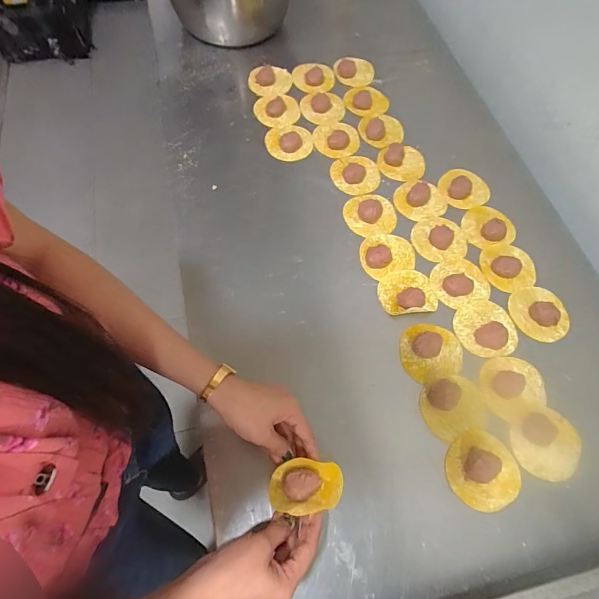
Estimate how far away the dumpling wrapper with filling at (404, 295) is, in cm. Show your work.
Edges: (377, 296), (436, 296)
True size: about 8.4 cm
Size in pixels = 436 - 377 = 59 px
Focal length: about 370 px
Depth = focal length * true size / size in pixels = 370 * 8.4 / 59 = 52.7 cm
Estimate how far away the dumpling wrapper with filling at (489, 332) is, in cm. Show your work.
Edges: (453, 329), (516, 329)
True size: about 8.6 cm
Size in pixels = 516 - 453 = 63 px
Depth = focal length * true size / size in pixels = 370 * 8.6 / 63 = 50.5 cm
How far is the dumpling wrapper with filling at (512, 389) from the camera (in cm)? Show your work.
Edges: (487, 359), (516, 417)
True size: about 8.4 cm
Size in pixels = sqrt((516 - 487)^2 + (417 - 359)^2) = 65 px
Depth = focal length * true size / size in pixels = 370 * 8.4 / 65 = 47.8 cm
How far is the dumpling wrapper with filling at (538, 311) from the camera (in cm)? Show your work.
Edges: (509, 314), (568, 314)
True size: about 8.3 cm
Size in pixels = 568 - 509 = 59 px
Depth = focal length * true size / size in pixels = 370 * 8.3 / 59 = 52.1 cm
